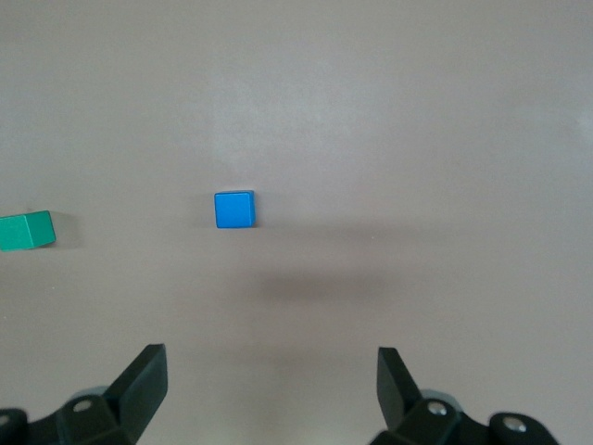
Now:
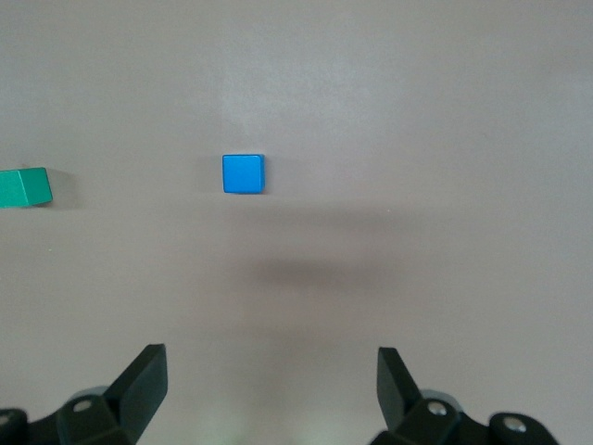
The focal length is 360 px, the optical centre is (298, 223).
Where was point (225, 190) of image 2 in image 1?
[218, 226]
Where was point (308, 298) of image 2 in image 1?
[301, 324]
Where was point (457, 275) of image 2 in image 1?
[442, 296]
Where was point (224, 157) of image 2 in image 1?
[216, 195]
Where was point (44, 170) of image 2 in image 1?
[47, 213]
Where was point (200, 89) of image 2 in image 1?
[192, 133]
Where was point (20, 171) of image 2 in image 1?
[26, 216]
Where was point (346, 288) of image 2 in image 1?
[337, 313]
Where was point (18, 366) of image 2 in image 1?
[22, 403]
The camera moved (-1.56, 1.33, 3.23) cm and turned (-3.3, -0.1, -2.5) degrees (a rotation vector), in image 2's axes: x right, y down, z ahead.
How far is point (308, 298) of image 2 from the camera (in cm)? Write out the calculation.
Match in image 1: (301, 324)
Lens distortion: small
Corrected for the turn = (301, 324) rotated by (3.3, 0.1, 2.5) degrees = (298, 302)
Disparity in x = 298 - 308 = -10 px
Pixels from centre = 298 - 298 = 0 px
Depth = (focal length * move right - pixels from centre * move ahead) / disparity = (360 * (-1.56) - 0 * 3.23) / (-10) = (-561.6 - 0) / (-10) = -561.6 / (-10) = 56.2 cm
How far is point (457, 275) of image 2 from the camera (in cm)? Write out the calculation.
Match in image 1: (442, 296)
Lens distortion: small
Corrected for the turn = (442, 296) rotated by (3.3, 0.1, 2.5) degrees = (438, 281)
Disparity in x = 438 - 457 = -19 px
Pixels from centre = 438 - 298 = 140 px
Depth = (focal length * move right - pixels from centre * move ahead) / disparity = (360 * (-1.56) - 140 * 3.23) / (-19) = (-561.6 - 452.2) / (-19) = -1013.8 / (-19) = 53.4 cm
